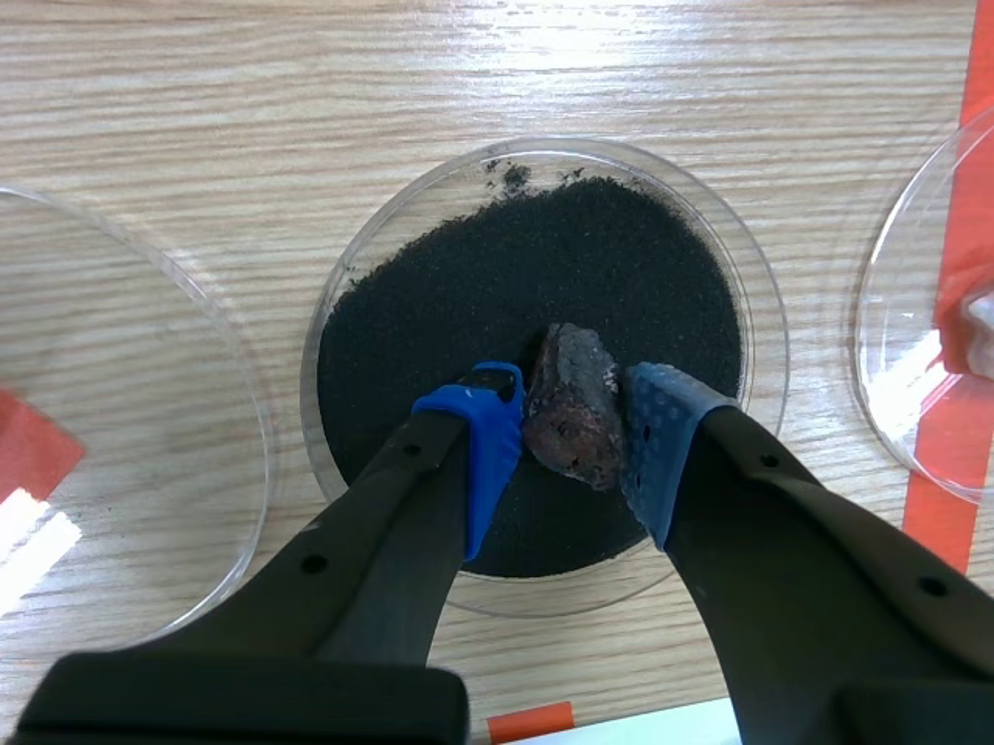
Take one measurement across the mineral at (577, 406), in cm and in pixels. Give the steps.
Real span ≈ 2.1 cm
Edge pixels: (527, 406), (617, 406)
Span in pixels = 617 − 527 = 90 px
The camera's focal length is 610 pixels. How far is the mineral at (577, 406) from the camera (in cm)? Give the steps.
Distance = focal length × real span ÷ span in pixels = 610 × 2.1 ÷ 90 = 14.2 cm
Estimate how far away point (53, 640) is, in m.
0.12
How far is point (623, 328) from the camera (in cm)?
12.6
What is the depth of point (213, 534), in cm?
12.4
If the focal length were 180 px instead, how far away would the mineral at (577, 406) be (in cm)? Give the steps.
Distance = focal length × real span ÷ span in pixels = 180 × 2.1 ÷ 90 = 4.2 cm
